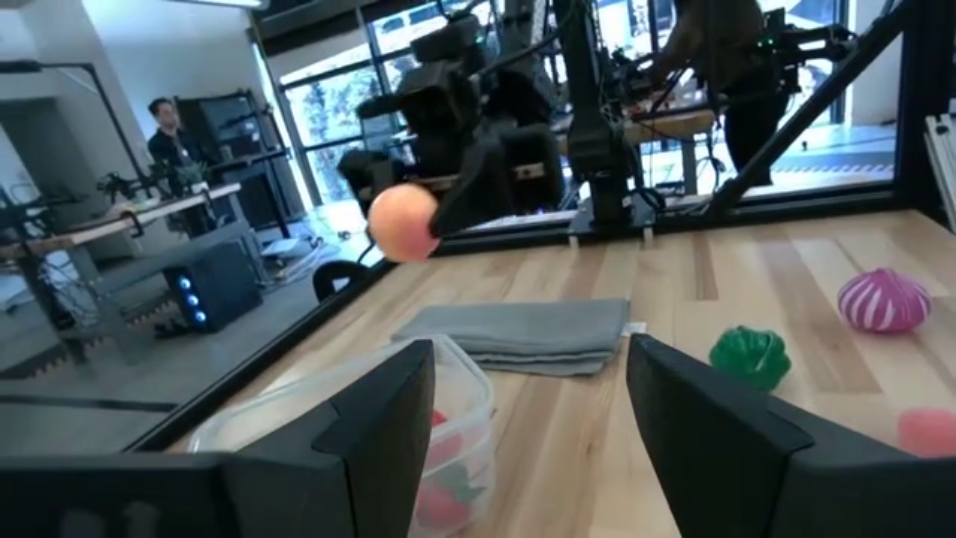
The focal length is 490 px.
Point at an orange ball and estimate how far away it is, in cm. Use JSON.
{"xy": [404, 208], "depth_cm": 32.4}
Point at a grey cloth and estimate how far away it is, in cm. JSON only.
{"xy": [548, 338], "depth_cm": 47.1}
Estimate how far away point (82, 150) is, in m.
3.803
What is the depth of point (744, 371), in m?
0.341
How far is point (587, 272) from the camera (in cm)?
63.0
